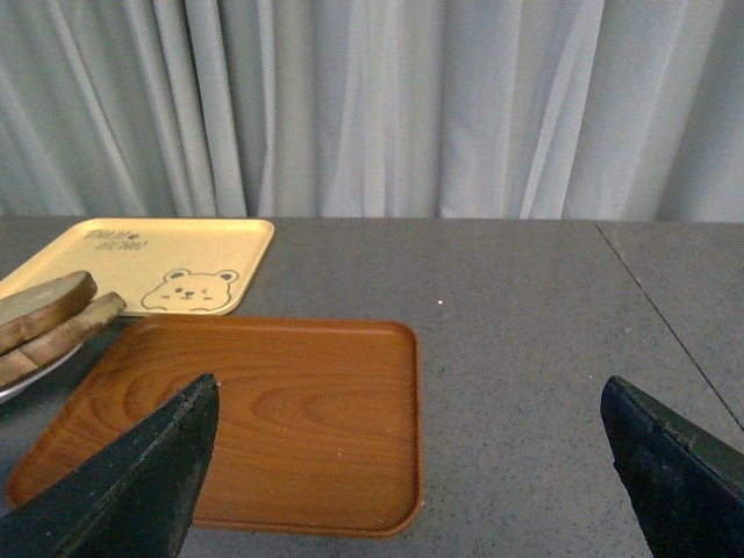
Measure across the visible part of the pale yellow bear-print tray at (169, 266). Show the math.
Physical size ≈ 31.6 cm
Edge pixels: (21, 266), (257, 266)
Apparent size = 257 − 21 = 236 px
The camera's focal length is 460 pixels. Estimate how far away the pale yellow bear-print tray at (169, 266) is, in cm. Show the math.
Distance from the camera = focal length × physical size ÷ apparent size = 460 × 31.6 ÷ 236 = 61.6 cm
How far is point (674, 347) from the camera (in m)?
0.47
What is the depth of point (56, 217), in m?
0.75
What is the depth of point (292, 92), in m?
0.64
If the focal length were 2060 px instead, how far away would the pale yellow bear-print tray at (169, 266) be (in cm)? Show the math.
Distance from the camera = focal length × physical size ÷ apparent size = 2060 × 31.6 ÷ 236 = 275.8 cm
